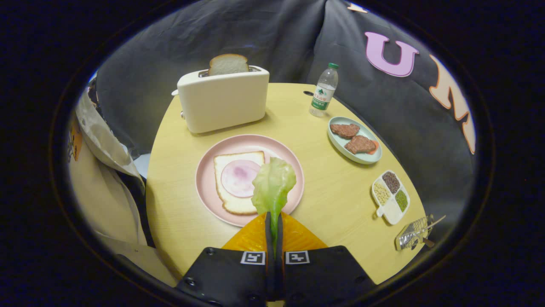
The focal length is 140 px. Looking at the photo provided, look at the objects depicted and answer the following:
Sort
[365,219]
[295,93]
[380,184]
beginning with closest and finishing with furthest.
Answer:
[365,219] < [380,184] < [295,93]

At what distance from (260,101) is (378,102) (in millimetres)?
533

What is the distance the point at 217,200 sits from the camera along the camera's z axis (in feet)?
0.746

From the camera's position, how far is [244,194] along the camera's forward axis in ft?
0.762

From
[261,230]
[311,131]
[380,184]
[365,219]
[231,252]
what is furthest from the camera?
[311,131]

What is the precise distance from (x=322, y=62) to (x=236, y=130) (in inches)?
29.00

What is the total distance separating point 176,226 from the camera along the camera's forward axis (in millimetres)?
188

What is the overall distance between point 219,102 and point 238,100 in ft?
0.148

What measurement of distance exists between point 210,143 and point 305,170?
9.60 inches

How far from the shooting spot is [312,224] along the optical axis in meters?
0.240

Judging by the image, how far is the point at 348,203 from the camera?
274 millimetres

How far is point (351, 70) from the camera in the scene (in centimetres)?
48.7

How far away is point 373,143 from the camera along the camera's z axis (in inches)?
14.46

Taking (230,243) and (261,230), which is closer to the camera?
(230,243)

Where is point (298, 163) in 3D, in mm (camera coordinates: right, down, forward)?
(45, 10, 276)

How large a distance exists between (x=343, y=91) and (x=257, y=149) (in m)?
0.642

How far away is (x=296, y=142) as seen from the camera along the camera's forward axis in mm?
370

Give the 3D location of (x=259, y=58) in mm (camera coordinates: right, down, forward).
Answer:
(-99, -671, 601)

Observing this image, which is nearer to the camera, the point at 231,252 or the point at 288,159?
the point at 231,252

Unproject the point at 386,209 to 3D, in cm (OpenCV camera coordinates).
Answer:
(28.0, 14.6, 24.8)

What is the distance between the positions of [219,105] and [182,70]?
2.119ft

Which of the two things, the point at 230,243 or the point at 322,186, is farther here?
the point at 322,186

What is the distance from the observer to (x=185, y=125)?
1.142 ft
